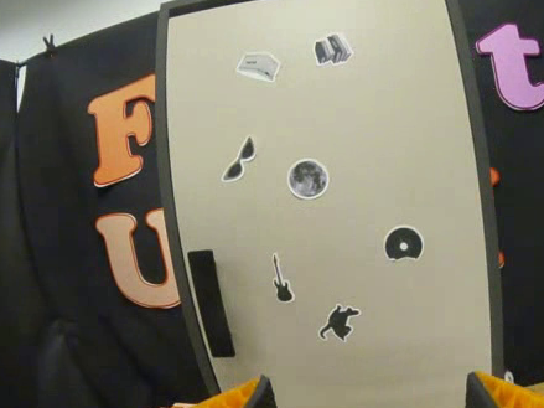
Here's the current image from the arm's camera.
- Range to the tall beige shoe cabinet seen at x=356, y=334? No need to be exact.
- 0.36 m
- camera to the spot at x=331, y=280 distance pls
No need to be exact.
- 0.36 m
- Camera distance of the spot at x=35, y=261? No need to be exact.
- 1.04 m
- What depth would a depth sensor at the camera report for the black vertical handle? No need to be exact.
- 0.38 m
